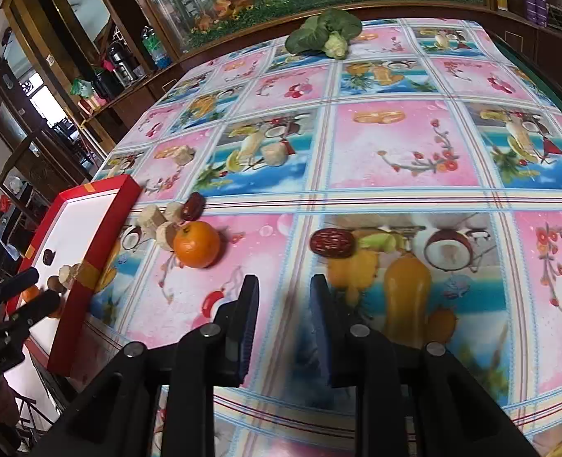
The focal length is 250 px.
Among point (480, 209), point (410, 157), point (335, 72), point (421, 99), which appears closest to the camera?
point (480, 209)

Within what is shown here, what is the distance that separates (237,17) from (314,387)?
149.1 centimetres

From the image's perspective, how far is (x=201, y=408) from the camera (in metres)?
0.047

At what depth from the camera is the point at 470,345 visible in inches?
3.78

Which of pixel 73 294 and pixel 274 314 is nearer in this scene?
pixel 274 314

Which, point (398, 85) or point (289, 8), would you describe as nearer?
point (398, 85)

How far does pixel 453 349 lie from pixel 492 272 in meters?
0.053

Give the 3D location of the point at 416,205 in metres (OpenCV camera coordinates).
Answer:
(0.093, -0.015, 0.157)

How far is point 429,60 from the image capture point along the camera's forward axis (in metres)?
0.270

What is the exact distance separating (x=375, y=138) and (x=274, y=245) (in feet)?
0.431

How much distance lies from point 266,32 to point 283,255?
1281 mm

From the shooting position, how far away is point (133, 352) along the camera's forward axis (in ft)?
0.205

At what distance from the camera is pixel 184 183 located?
267mm

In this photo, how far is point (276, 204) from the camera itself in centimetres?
20.1

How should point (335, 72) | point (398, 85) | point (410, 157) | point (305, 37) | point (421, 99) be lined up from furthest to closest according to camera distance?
1. point (305, 37)
2. point (335, 72)
3. point (398, 85)
4. point (421, 99)
5. point (410, 157)

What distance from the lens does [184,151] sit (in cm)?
28.3

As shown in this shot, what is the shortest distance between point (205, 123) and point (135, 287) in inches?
9.88

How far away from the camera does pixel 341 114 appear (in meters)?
0.243

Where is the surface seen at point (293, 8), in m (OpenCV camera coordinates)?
(0.060, -1.092, 0.910)

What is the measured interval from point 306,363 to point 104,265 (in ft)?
0.803

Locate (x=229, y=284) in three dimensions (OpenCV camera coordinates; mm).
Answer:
(-35, 39, 171)

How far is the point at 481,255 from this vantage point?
0.395 ft
